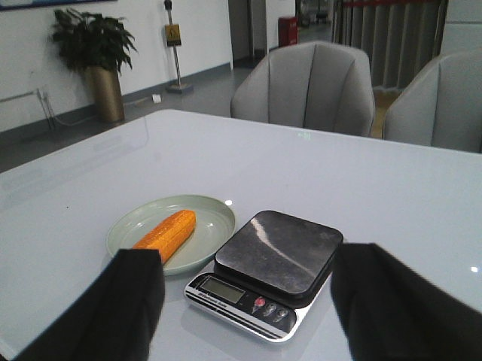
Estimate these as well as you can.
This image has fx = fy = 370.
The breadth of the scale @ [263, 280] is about 140 millimetres.
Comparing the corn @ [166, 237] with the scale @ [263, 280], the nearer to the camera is the scale.
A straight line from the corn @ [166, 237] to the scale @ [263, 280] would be 163 millimetres long.
